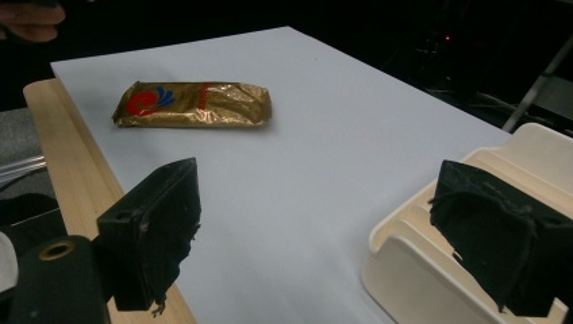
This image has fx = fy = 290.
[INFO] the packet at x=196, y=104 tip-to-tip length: 197 mm
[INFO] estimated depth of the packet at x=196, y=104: 376 mm
